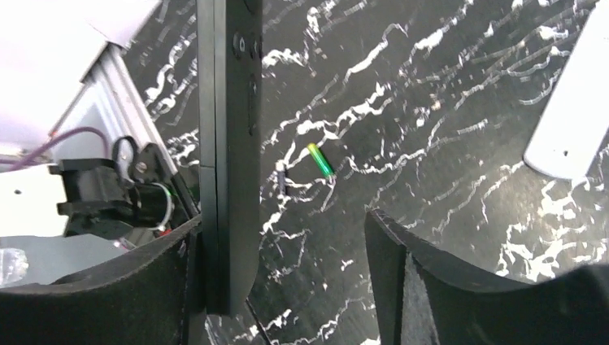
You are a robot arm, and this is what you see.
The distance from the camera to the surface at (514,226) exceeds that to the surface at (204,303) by 18 cm.
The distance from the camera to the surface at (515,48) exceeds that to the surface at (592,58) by 4 cm.
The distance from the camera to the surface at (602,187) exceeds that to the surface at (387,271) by 17 cm.
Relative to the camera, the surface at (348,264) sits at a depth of 37 cm.
